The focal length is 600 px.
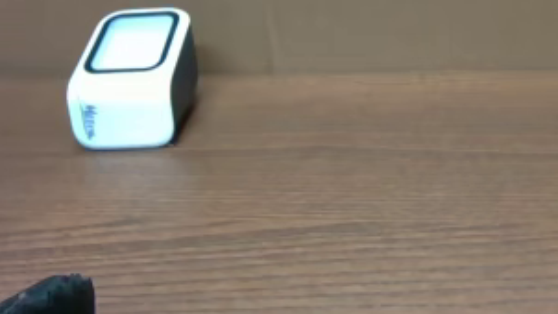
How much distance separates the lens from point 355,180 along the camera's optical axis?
0.460 metres

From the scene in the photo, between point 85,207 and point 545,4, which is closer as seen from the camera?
point 85,207

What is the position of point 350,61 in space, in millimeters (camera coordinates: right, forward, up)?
(77, 632, 102)

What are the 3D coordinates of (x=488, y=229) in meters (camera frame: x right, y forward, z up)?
(0.138, 0.386, -0.048)

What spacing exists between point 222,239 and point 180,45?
20.5 centimetres

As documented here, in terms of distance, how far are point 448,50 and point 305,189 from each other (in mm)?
248

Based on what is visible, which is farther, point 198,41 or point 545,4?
point 198,41

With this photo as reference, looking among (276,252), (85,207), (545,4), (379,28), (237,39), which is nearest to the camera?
(276,252)

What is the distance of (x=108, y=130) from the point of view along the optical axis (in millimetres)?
539

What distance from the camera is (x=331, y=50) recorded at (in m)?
0.631

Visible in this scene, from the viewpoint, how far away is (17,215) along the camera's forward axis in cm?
48.3

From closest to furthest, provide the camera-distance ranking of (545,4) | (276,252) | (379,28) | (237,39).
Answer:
(276,252) → (545,4) → (379,28) → (237,39)

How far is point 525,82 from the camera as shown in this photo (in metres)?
0.562

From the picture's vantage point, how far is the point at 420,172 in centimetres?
45.4

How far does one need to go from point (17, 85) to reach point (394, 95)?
0.420m

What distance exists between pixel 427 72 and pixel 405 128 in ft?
0.388

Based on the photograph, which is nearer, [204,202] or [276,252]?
[276,252]

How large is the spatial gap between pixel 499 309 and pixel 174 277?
19.7cm

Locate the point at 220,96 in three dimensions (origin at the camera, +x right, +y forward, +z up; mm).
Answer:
(-56, 619, 62)

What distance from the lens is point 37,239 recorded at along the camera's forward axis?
17.76 inches

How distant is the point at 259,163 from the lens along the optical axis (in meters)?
0.498

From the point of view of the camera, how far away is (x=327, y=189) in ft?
1.485

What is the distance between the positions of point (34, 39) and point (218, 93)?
24.2cm
